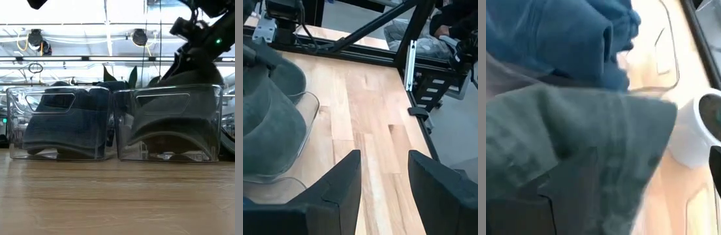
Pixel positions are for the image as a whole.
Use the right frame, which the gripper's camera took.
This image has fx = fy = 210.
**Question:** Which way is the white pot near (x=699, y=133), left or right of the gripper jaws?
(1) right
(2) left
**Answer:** 1

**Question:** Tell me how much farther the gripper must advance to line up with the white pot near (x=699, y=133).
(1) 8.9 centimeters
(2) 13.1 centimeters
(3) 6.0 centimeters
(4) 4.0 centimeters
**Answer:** 2

